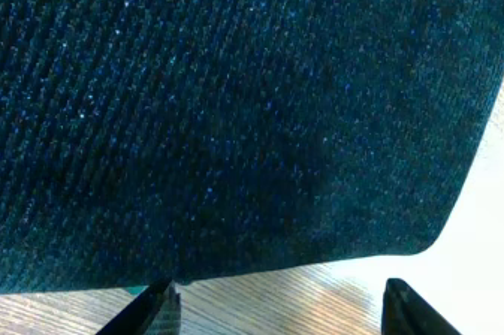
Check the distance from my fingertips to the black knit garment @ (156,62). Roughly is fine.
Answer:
56 mm
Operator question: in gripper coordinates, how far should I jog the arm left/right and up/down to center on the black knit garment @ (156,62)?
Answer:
27 mm to the left / 40 mm up
